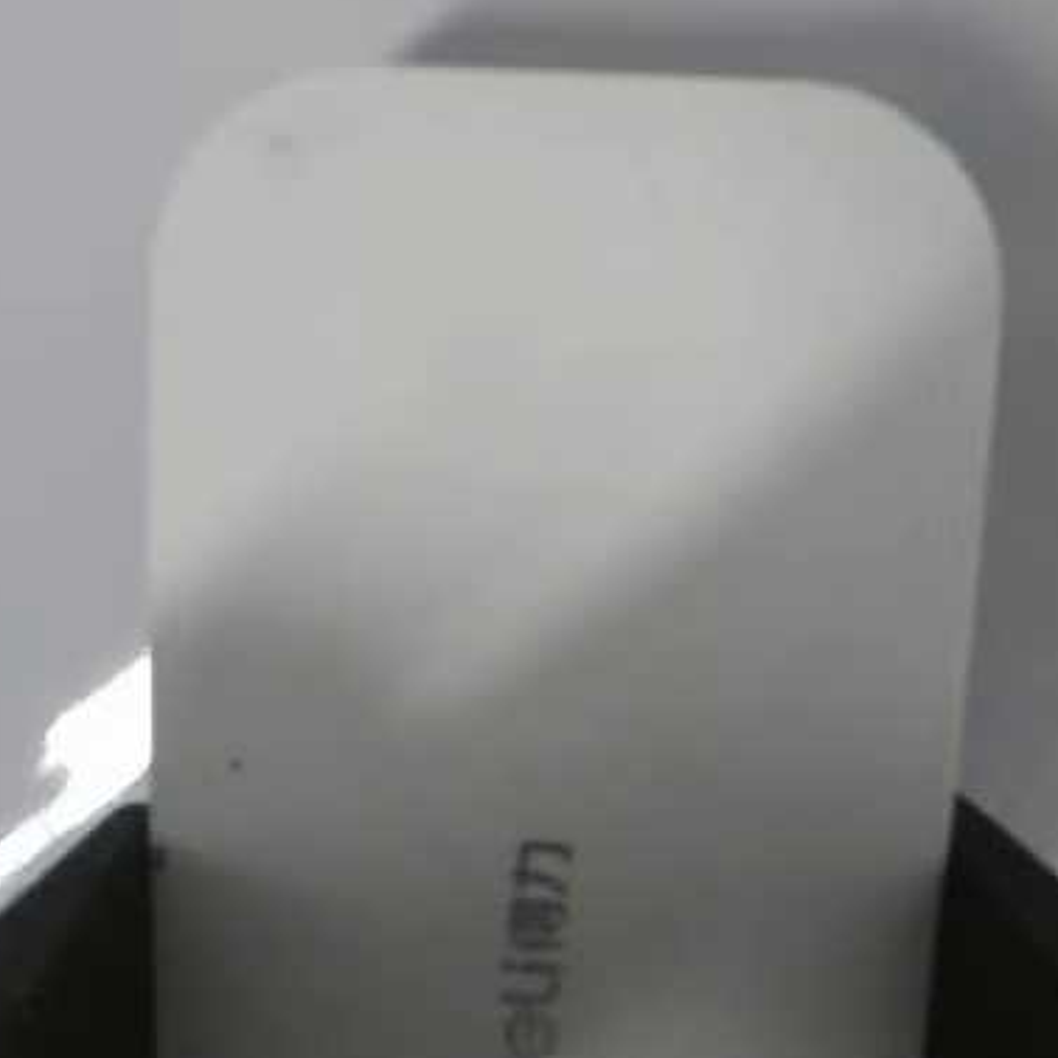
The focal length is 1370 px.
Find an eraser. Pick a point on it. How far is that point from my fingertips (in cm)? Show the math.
Where the fingertips would meet: pixel (531, 888), depth: about 12.1 cm
Eraser: pixel (554, 537), depth: about 9.8 cm
Ahead = object depth - fingertip depth = 9.8 - 12.1 = -2.3 cm
Right of the fingertips: about 0.2 cm
Down from the fingertips: about -3.0 cm
Total distance = sqrt(ahead^2 + right^2 + down^2) = sqrt((-2.3)^2 + 0.2^2 + (-3.0)^2) = 3.8 cm
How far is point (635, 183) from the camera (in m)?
0.095
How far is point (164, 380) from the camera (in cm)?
9.8
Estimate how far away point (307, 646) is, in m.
0.099
